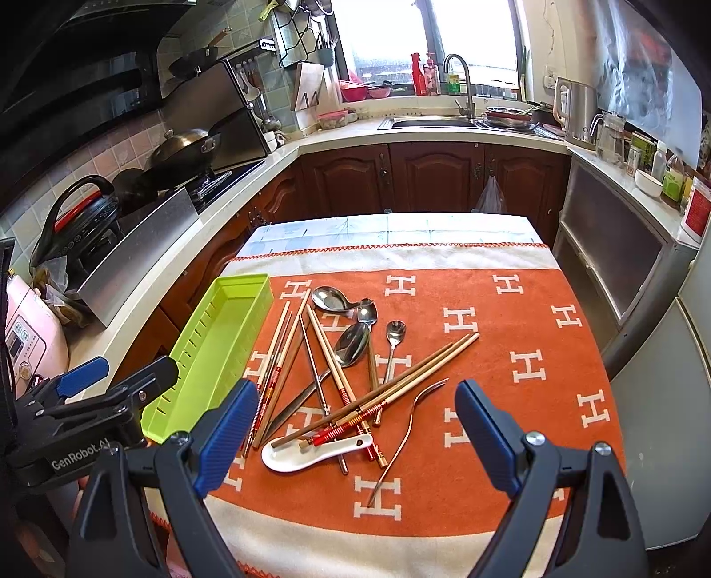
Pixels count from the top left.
Q: So how far is the surface at (210,260) from the surface at (377,81)? Reply in plain English.
A: Straight-line distance, the surface at (210,260) to the surface at (377,81): 1403 mm.
Q: So how far is the surface at (340,102) from the surface at (485,253)? Reply in plain English.
A: Straight-line distance, the surface at (340,102) to the surface at (485,253): 1349 mm.
Q: So how far is the surface at (266,78) from the surface at (413,456)? Reply in plain English.
A: Straight-line distance, the surface at (266,78) to the surface at (413,456): 1411 mm.
Q: I'd like the distance from the camera to the surface at (266,78). Answer in a sentence.
A: Relative to the camera, the surface at (266,78) sits at a depth of 880 mm.
Q: Camera-to-surface at (210,260) range? Answer in a sentence.
A: The surface at (210,260) appears at a camera distance of 580 mm.
Q: From this vantage point, how far off is the surface at (340,102)? Answer in a sentence.
A: The range from the camera to the surface at (340,102) is 1244 mm.
Q: For this image, determine the depth of the surface at (485,253). Tell me briefly.
A: The depth at the surface at (485,253) is 449 mm.
